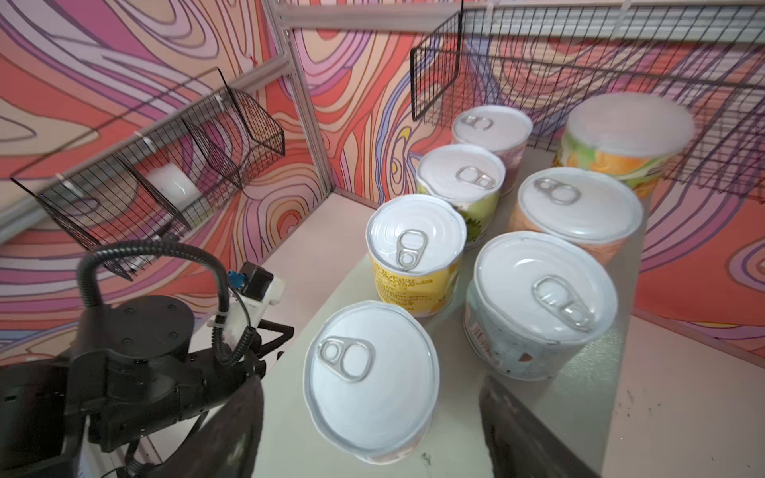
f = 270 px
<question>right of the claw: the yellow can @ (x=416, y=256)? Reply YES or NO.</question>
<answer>YES.</answer>
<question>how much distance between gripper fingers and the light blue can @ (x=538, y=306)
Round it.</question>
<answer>12 cm.</answer>
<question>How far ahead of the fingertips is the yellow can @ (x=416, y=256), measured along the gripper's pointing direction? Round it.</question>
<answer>10 cm.</answer>
